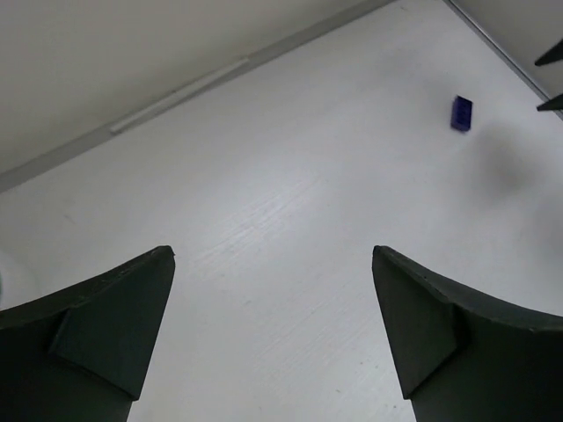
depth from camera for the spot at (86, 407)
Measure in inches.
Around 3.4 in.
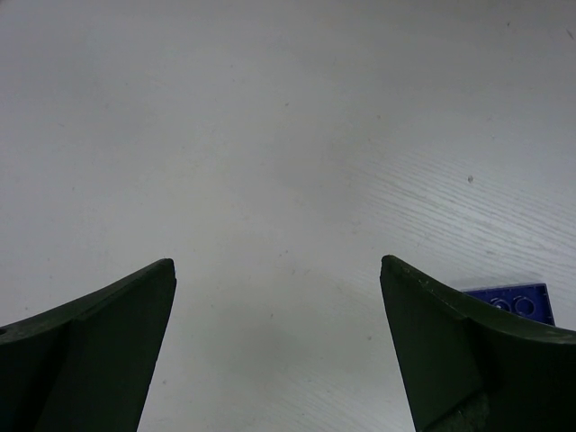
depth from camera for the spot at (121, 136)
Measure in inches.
Around 15.3 in.
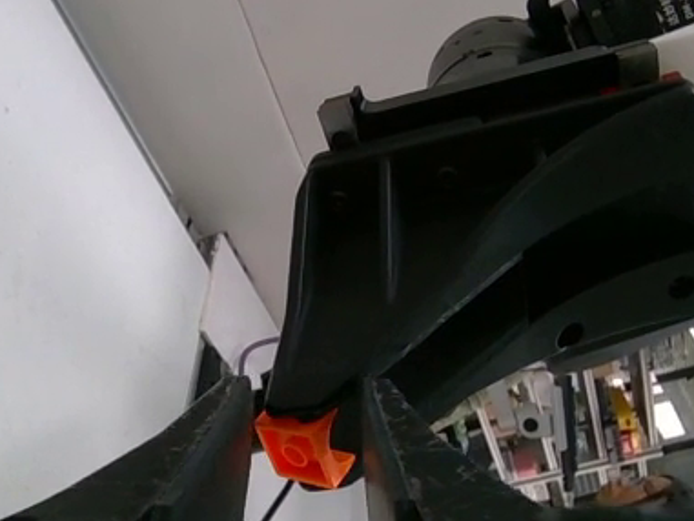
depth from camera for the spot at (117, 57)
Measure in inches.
Around 30.9 in.
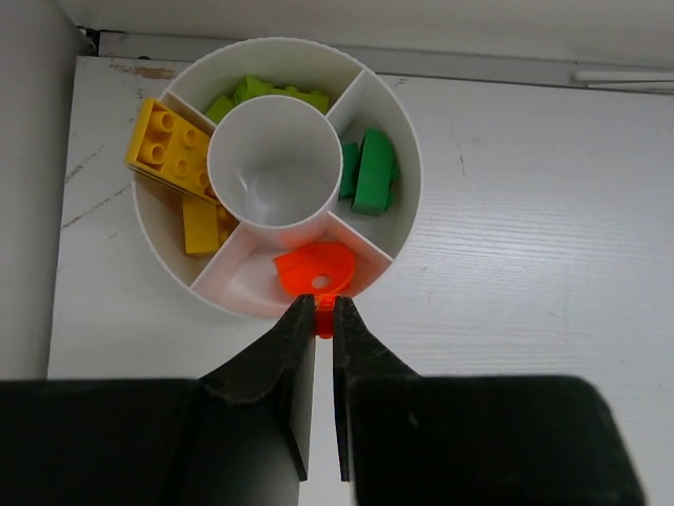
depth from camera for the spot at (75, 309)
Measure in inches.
Around 11.4 in.
